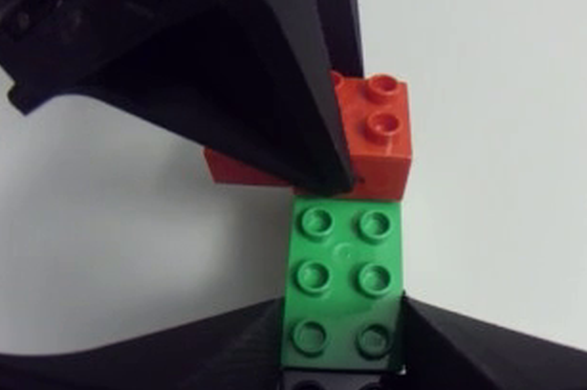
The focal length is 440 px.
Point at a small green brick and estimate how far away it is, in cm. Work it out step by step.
Location: (347, 234)
Endpoints: (287, 281), (401, 287)
Apparent span = √((401 − 287)² + (287 − 281)²) = 114 px
Real span ≈ 3.2 cm
Depth = focal length × real span / apparent span = 440 × 3.2 / 114 = 12.4 cm
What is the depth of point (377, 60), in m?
0.240
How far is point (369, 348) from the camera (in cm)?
10.8
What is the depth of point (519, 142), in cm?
21.6
